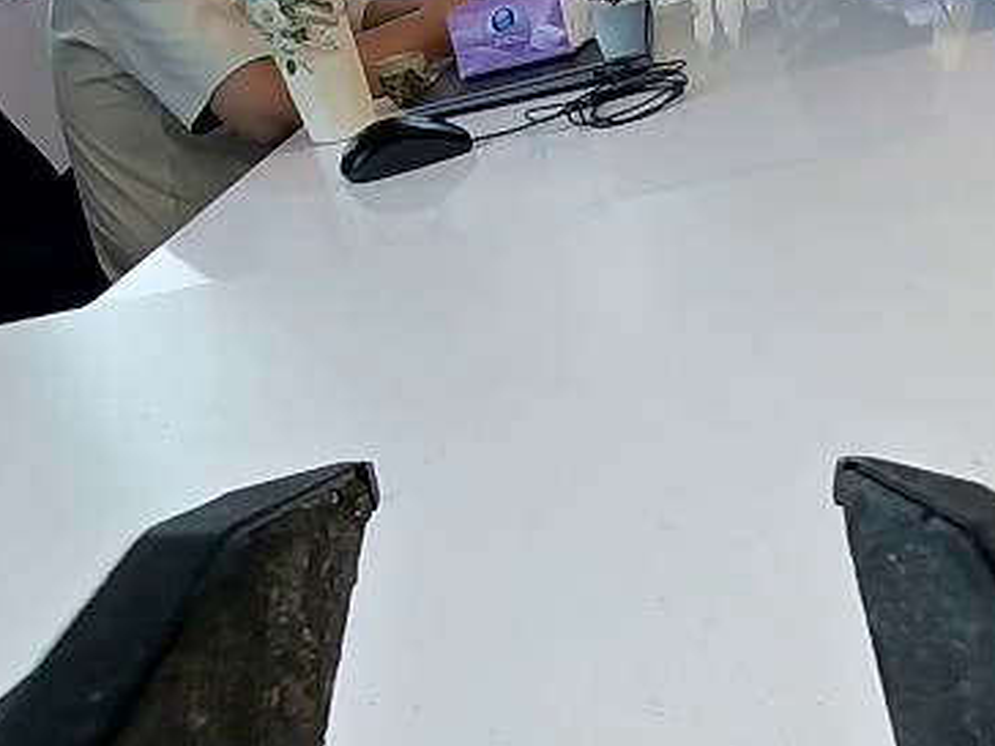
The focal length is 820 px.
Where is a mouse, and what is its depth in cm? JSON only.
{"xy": [405, 148], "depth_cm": 65.6}
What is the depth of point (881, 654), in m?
0.091
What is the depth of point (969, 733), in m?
0.069
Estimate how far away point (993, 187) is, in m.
0.391
